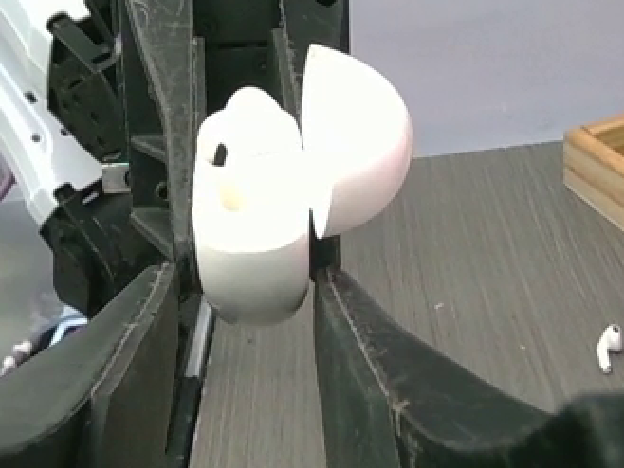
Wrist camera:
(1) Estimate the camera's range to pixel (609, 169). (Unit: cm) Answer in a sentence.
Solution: The depth is 58.3 cm.
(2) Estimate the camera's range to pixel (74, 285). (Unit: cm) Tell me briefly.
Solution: Depth: 46.6 cm.
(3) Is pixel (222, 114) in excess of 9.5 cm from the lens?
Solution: yes
